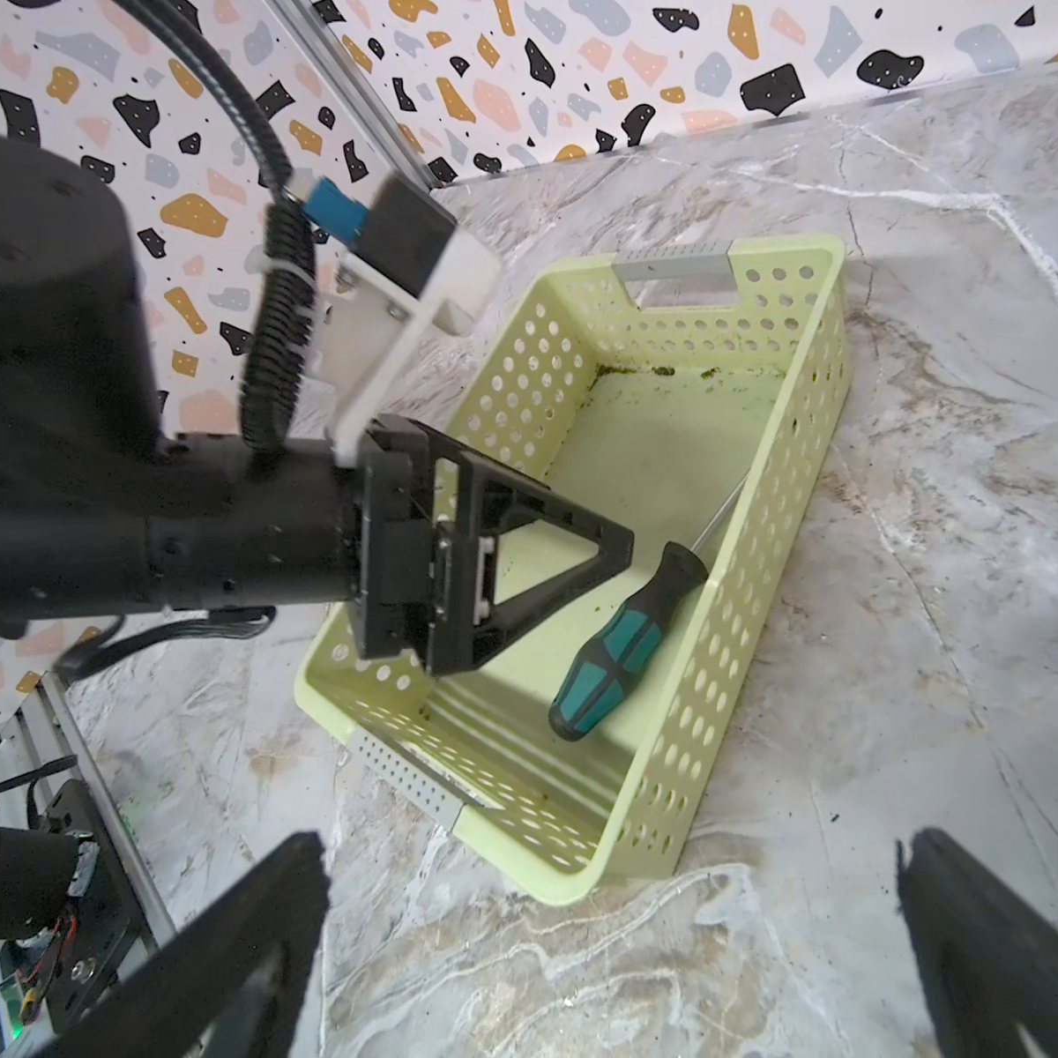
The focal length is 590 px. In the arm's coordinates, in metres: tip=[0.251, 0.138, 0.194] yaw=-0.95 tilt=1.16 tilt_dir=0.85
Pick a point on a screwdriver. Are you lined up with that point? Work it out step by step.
Screwdriver: pixel (608, 666)
Spot straight below the gripper: (830, 937)
Gap right in the picture ≈ -0.079 m
Gap up in the picture ≈ 0.107 m
Picture right, in the arm's axes = (cos(yaw), sin(yaw)) = (cos(-0.95), sin(-0.95)) = (0.582, -0.813)
Picture up, in the arm's axes = (-sin(yaw), cos(yaw)) = (0.813, 0.582)
Move = gap right × picture right + gap up × picture up = -0.079 × (0.582, -0.813) + 0.107 × (0.813, 0.582) = (0.041, 0.127) m
New position = tip + move = (0.251, 0.138) + (0.041, 0.127) = (0.292, 0.265) m
Length of the move = √(0.041² + 0.127²) = 0.133 m
Lined up (within 0.02 m)? 0.133 ≥ 0.02, so no
